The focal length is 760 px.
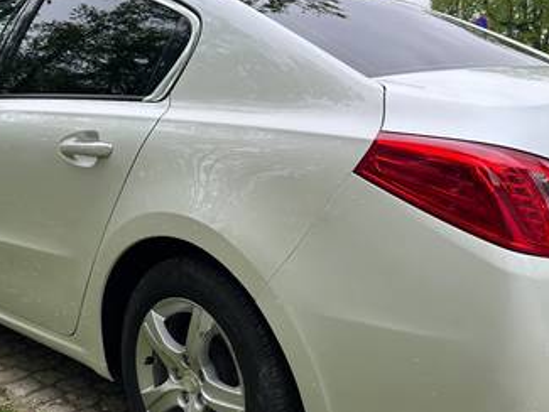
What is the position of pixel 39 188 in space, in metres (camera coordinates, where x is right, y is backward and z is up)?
(-0.81, -2.67, 0.06)

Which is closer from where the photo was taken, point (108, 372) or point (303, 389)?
point (303, 389)

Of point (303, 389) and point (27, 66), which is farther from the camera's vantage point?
point (27, 66)

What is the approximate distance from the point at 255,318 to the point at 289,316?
0.49 ft

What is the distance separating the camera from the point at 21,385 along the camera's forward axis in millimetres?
3191

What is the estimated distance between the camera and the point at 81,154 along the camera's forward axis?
2485mm

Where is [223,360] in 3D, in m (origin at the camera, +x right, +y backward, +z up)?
(-0.15, -2.24, -0.45)

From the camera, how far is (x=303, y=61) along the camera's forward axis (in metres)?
2.07

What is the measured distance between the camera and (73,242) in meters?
2.57

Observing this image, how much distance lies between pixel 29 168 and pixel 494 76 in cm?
160

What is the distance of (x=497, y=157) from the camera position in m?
1.68

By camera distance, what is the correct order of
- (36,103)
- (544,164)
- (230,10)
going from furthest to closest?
(36,103)
(230,10)
(544,164)

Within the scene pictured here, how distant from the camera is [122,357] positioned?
252cm

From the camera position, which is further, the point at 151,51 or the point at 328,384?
the point at 151,51

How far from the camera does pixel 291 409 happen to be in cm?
205

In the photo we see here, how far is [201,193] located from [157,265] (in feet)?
1.07

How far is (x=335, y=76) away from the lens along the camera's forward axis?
6.54 ft

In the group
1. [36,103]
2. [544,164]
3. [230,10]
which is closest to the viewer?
[544,164]

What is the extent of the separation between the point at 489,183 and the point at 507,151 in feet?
0.30

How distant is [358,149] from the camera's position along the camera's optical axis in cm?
183

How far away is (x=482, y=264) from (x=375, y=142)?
39 cm

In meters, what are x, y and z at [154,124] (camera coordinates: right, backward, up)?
(-0.36, -2.32, 0.25)

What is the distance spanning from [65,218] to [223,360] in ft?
2.52
